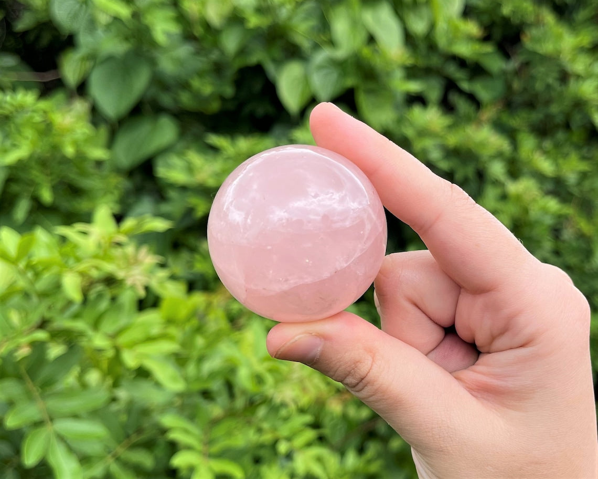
Tell me if the green leaf near [119, 84] would slide into a 1 inch opening without touching the sides.
Answer:
No.
Is it the small narrow leaf near [75, 402] or the green leaf near [119, 84] that's farther from the camera?
Answer:
The green leaf is further.
From end to end, how long is the small narrow leaf near [75, 402] (inches)?
Answer:
Roughly 1.2 inches.
